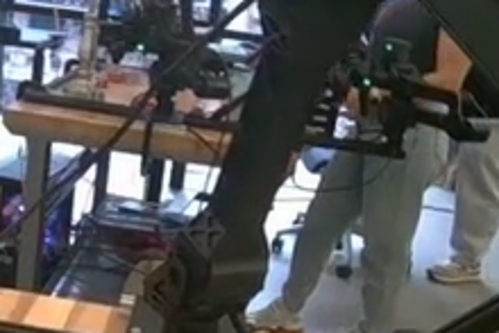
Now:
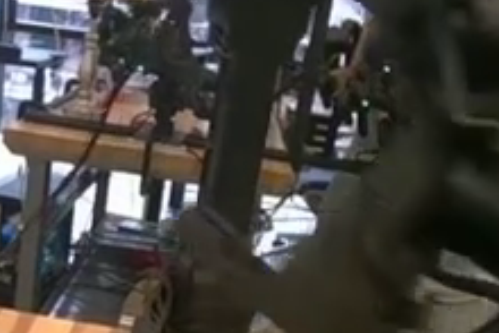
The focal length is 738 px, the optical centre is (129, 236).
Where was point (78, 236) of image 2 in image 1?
[79, 217]
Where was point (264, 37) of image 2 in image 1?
moved
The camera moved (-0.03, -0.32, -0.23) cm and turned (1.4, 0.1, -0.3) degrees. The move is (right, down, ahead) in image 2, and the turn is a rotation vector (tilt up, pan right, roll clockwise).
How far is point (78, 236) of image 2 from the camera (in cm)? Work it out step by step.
Match in image 1: (79, 217)
Lens distortion: small
With the camera's turn undone = (79, 217) rotated by (-1.4, -0.1, 0.3) degrees = (78, 235)
Shift in y = 235 − 236 = -1 px, too small to triangulate
Depth by eye ≈ 310.6 cm
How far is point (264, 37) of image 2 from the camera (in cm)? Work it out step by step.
Match in image 1: it moved, so can't triangulate
Depth by eye ≈ 55.2 cm
